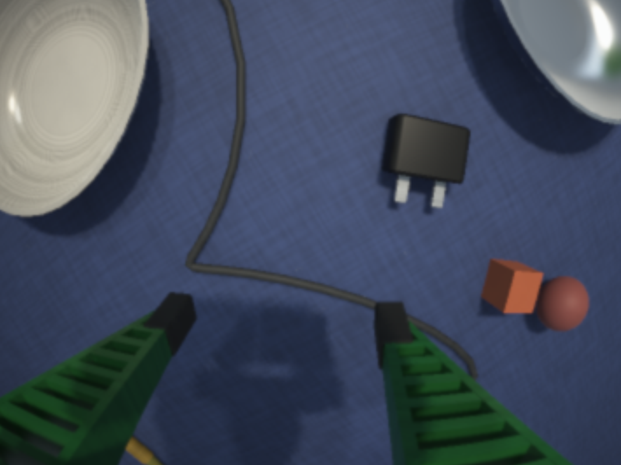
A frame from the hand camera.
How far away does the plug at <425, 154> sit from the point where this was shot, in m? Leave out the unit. 0.173
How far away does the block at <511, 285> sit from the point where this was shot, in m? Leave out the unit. 0.183
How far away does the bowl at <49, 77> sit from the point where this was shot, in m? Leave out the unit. 0.171
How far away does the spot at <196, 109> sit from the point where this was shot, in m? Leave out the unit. 0.185
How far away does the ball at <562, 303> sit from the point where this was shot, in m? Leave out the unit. 0.185
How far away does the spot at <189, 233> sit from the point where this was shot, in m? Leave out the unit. 0.199
